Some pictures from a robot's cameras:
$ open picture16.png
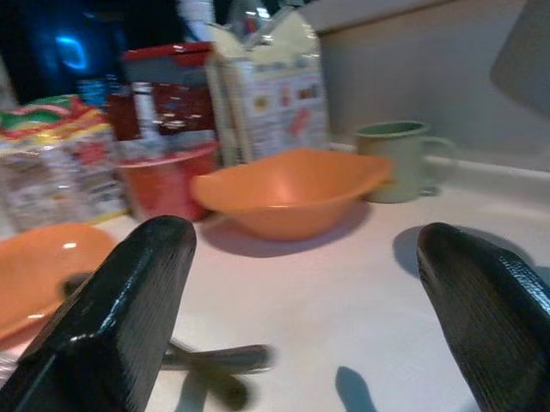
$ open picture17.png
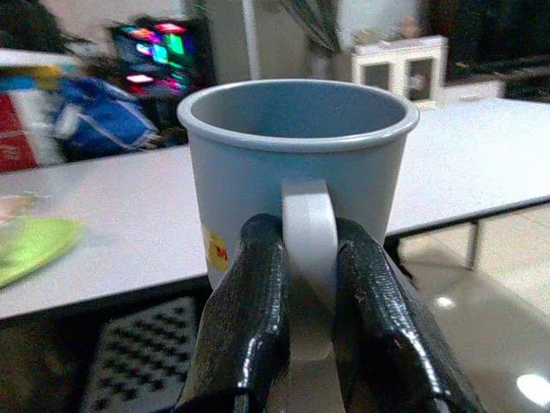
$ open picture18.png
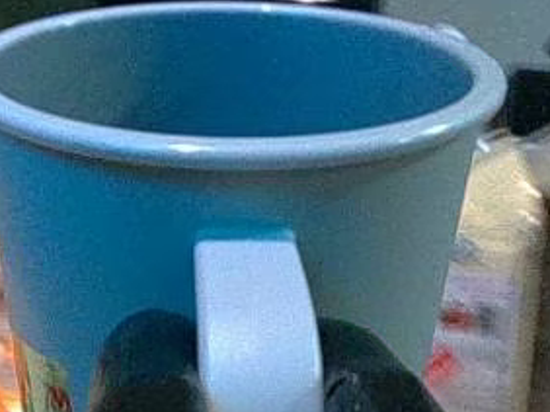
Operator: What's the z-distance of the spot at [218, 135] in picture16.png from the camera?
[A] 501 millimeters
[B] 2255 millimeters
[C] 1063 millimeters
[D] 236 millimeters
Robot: A
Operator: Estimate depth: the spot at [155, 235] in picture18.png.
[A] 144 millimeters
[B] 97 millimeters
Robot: B
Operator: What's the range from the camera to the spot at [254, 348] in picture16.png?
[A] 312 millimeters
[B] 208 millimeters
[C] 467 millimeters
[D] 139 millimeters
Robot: B
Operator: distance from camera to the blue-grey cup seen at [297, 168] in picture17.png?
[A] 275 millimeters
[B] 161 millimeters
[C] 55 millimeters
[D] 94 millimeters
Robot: D
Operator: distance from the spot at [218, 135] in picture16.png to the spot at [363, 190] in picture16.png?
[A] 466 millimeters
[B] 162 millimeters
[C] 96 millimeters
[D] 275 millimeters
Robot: D
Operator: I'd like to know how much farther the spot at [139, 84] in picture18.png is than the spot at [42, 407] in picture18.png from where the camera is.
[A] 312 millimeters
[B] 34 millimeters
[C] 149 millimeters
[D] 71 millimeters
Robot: B
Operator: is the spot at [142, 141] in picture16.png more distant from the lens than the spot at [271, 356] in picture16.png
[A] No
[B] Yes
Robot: B
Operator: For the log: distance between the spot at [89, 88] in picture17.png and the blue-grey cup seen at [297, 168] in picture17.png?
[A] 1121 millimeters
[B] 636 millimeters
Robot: A
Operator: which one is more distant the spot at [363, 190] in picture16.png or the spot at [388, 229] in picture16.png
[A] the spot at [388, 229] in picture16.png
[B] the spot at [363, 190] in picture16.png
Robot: A
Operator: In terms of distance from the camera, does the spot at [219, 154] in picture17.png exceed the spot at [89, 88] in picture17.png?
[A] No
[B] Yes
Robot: A
